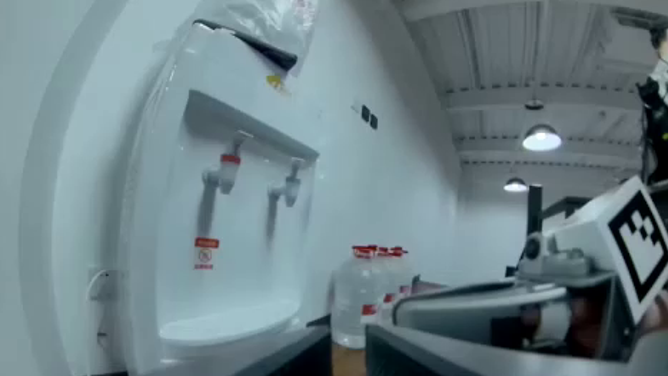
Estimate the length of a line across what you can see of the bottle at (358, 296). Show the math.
Actual size ≈ 21.3 cm
Endpoints: (334, 294), (378, 299)
Size in pixels = sqrt((378 - 334)^2 + (299 - 294)^2) = 44 px
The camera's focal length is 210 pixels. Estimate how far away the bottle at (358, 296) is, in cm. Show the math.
Distance from the camera = focal length * actual size / size in pixels = 210 * 21.3 / 44 = 101.7 cm
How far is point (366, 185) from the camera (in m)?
1.32
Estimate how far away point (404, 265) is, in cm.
130.5
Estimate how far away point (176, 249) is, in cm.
22.6
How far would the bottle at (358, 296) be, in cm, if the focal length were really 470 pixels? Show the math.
Distance from the camera = focal length * actual size / size in pixels = 470 * 21.3 / 44 = 227.5 cm
